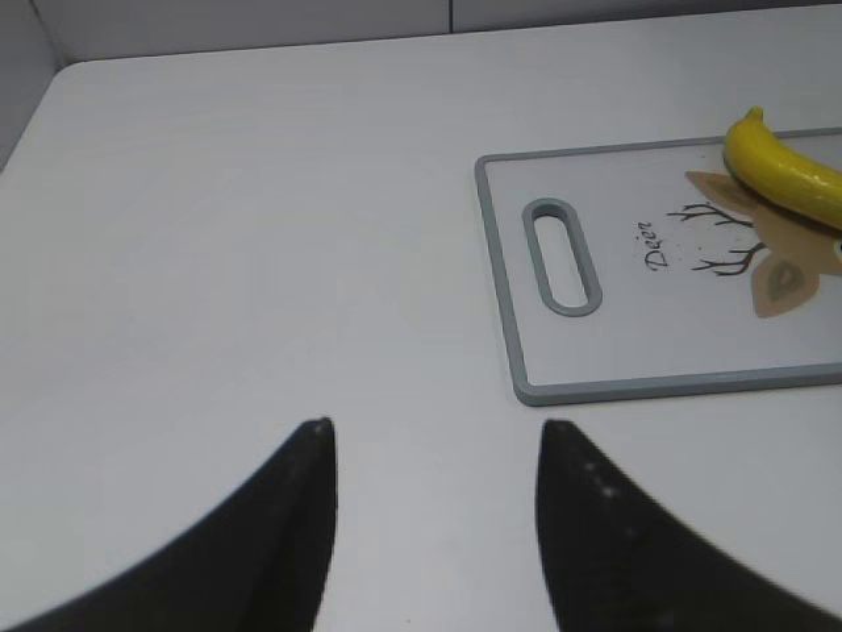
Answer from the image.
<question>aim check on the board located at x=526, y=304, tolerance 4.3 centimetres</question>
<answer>Nope.</answer>
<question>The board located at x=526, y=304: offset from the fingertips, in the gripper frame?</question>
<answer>6.3 centimetres right, 8.1 centimetres down and 29.3 centimetres forward.</answer>
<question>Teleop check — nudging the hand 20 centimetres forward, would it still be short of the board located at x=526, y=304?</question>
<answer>Yep.</answer>
